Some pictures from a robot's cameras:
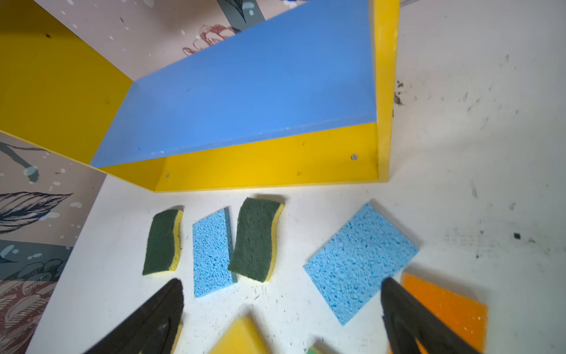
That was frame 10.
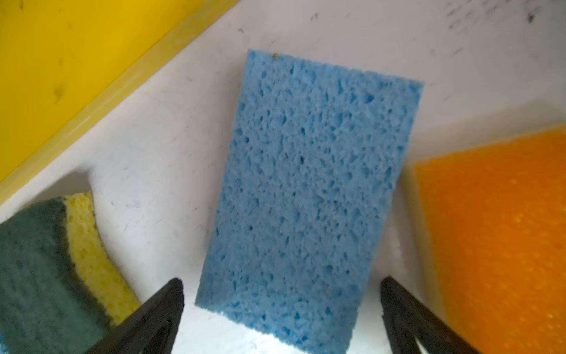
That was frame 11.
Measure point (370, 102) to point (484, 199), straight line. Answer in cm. ~5.4 cm.
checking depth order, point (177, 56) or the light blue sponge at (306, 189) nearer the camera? The light blue sponge at (306, 189).
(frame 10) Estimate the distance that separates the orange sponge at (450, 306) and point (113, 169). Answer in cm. ~56.8 cm.
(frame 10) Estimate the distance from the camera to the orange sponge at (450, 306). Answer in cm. ~19.1 cm.
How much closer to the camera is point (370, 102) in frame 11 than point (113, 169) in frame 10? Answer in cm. 32.5 cm.
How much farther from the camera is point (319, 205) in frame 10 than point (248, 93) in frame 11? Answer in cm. 21.6 cm.
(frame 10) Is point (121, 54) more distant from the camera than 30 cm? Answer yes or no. Yes.
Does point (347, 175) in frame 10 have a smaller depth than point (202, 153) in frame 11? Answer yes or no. No.
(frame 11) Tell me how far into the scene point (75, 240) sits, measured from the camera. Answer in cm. ~11.3 cm.
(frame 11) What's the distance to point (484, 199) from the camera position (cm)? ~7.3 cm.
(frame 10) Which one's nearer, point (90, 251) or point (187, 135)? Point (187, 135).
